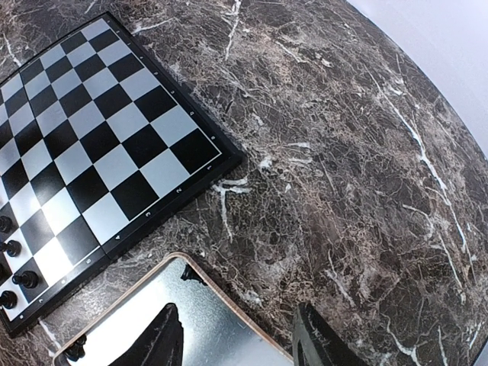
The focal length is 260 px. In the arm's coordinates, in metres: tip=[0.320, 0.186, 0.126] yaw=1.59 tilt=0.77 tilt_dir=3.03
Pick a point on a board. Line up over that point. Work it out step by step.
Board: at (109, 146)
Where the gripper would land: (221, 292)
Error right in the image ≈ -0.103 m
Error up in the image ≈ 0.118 m
Image right, in the arm's axes = (cos(yaw), sin(yaw)) = (cos(1.59), sin(1.59)) = (-0.019, 1.000)
Image up, in the arm's axes = (-sin(yaw), cos(yaw)) = (-1.000, -0.019)
Move = error right × image right + error up × image up = -0.103 × (-0.019, 1.000) + 0.118 × (-1.000, -0.019) = (-0.116, -0.105) m
New position = tip + move = (0.320, 0.186) + (-0.116, -0.105) = (0.204, 0.081) m
Distance to move = √((-0.116)² + (-0.105)²) = 0.156 m
Lined up to begin with (within 0.02 m)? 0.156 ≥ 0.02, so no
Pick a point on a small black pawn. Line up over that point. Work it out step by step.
Small black pawn: at (29, 280)
Where the gripper would land: (221, 292)
Error right in the image ≈ -0.167 m
Error up in the image ≈ -0.007 m, after correcting for the viewing angle (in raw pixels, the point is above the landing spot)
Image right, in the arm's axes = (cos(yaw), sin(yaw)) = (cos(1.59), sin(1.59)) = (-0.019, 1.000)
Image up, in the arm's axes = (-sin(yaw), cos(yaw)) = (-1.000, -0.019)
Move = error right × image right + error up × image up = -0.167 × (-0.019, 1.000) + (-0.007) × (-1.000, -0.019) = (0.010, -0.167) m
New position = tip + move = (0.320, 0.186) + (0.010, -0.167) = (0.330, 0.019) m
Distance to move = √(0.010² + (-0.167)²) = 0.167 m
Lined up to begin with (within 0.02 m)? 0.167 ≥ 0.02, so no
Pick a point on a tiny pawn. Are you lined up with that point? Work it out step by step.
Tiny pawn: at (12, 247)
Where the gripper would land: (221, 292)
Error right in the image ≈ -0.190 m
Error up in the image ≈ 0.020 m
Image right, in the arm's axes = (cos(yaw), sin(yaw)) = (cos(1.59), sin(1.59)) = (-0.019, 1.000)
Image up, in the arm's axes = (-sin(yaw), cos(yaw)) = (-1.000, -0.019)
Move = error right × image right + error up × image up = -0.190 × (-0.019, 1.000) + 0.020 × (-1.000, -0.019) = (-0.016, -0.190) m
New position = tip + move = (0.320, 0.186) + (-0.016, -0.190) = (0.304, -0.004) m
Distance to move = √((-0.016)² + (-0.190)²) = 0.191 m
Lined up (within 0.02 m)? 0.191 ≥ 0.02, so no
